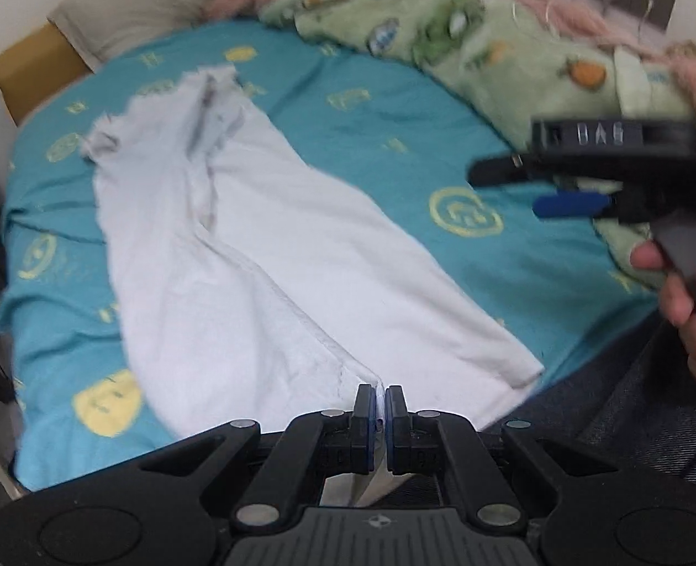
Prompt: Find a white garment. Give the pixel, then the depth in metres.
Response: (288,253), 0.40 metres

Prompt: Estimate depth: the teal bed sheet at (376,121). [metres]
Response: 0.62 metres

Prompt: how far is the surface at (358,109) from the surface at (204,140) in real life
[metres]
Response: 0.26 metres

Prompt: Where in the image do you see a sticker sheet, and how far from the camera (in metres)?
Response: No sticker sheet in view

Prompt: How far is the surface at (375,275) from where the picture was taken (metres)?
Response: 0.39 metres

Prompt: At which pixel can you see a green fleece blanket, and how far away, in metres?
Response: (487,38), 0.63 metres

